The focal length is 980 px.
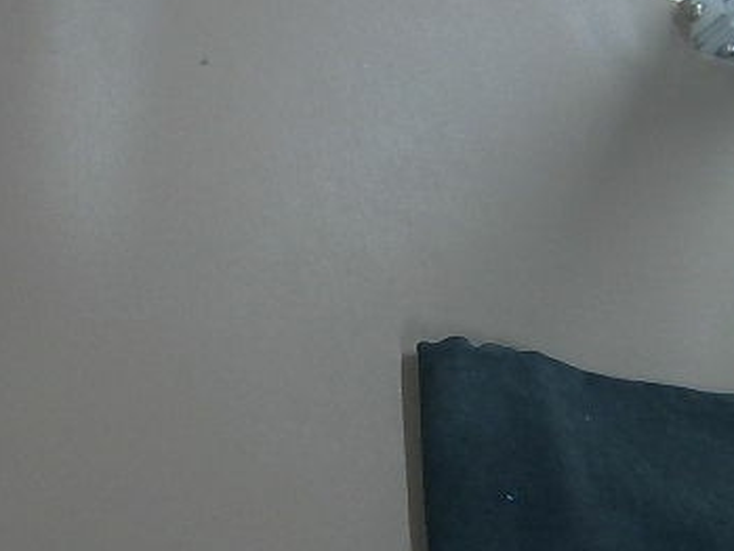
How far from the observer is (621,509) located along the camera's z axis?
0.39m

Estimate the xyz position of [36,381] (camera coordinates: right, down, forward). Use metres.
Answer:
(-0.111, 0.036, 0.321)

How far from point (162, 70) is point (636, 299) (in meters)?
0.23

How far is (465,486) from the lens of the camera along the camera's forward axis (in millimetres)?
370

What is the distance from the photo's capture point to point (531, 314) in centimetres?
42.2

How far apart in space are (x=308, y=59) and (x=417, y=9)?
0.07 meters

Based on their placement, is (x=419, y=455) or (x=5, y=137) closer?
(x=5, y=137)

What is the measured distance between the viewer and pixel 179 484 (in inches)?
12.93

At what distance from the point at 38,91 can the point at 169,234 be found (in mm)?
73

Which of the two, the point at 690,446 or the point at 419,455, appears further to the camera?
the point at 690,446

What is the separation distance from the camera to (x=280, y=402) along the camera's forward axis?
0.36 metres

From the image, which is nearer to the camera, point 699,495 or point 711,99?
point 699,495

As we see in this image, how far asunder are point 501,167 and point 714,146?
12.8 cm

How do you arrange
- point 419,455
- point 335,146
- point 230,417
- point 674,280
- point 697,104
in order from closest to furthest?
point 230,417 < point 419,455 < point 335,146 < point 674,280 < point 697,104

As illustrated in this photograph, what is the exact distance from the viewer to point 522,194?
1.460ft

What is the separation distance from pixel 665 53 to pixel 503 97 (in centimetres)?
10.8

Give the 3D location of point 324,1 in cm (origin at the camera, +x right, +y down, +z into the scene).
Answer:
(-1.9, -12.0, 43.9)

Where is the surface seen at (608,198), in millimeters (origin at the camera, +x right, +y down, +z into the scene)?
(110, -35, 465)

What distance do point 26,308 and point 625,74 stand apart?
1.036ft

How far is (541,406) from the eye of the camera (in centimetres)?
39.8

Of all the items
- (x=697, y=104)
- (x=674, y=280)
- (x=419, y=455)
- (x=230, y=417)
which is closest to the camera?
(x=230, y=417)

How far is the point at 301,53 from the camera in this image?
42.2 cm

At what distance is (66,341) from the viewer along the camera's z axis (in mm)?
331
